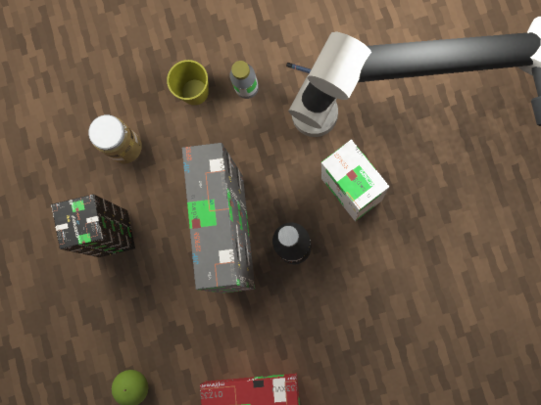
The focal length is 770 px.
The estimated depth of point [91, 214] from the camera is 1.19 m.
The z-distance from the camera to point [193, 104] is 1.40 m.
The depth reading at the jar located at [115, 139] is 1.29 m.
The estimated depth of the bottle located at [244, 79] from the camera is 1.32 m.
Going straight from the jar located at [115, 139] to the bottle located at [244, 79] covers 0.24 m.
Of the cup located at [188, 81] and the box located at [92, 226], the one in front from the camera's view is the box.
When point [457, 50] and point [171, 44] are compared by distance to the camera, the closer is point [457, 50].
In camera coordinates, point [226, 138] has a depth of 1.41 m.
